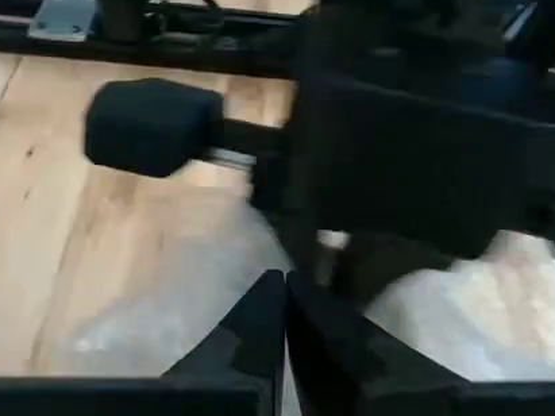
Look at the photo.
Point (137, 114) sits 13.9 centimetres from the camera.
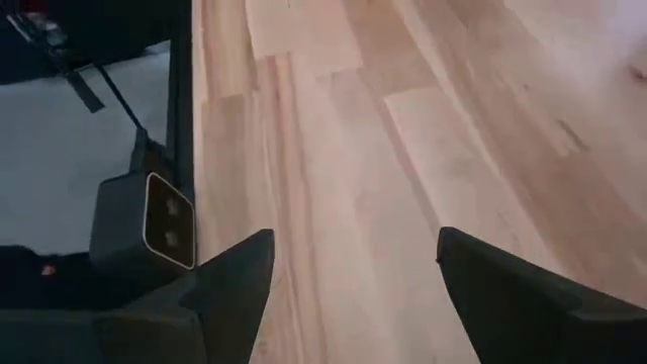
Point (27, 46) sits 133.1 centimetres from the camera.
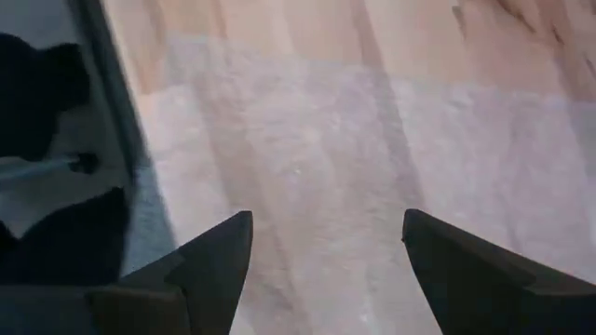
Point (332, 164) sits 16.8 centimetres from the camera.
